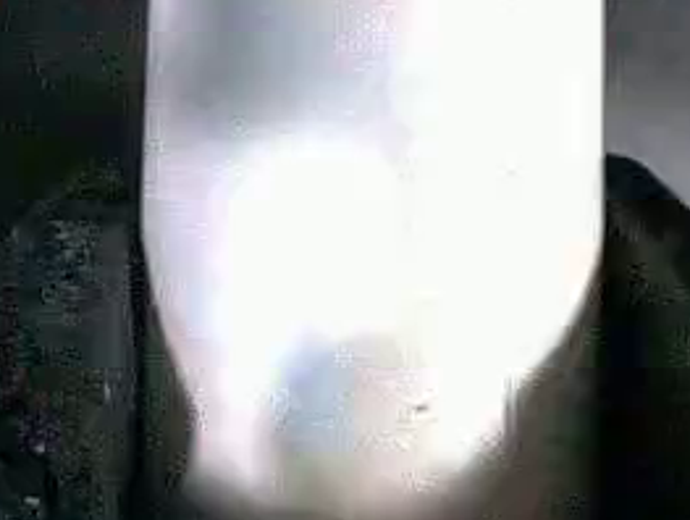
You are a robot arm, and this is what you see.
Operator: Say whether the long white plastic tube leg at <376, 11> is located less than 40 mm from the camera that shot this. Return a boolean.
Robot: False
Operator: Could you work out the distance between the long white plastic tube leg at <376, 11> and point <219, 390>? No need to be exact. Reply in plain English.
Robot: About 32 mm.
Operator: Can you tell how far point <463, 111> is from the camera? No need to be exact. Reply in plain English.
Robot: Somewhere near 79 mm.
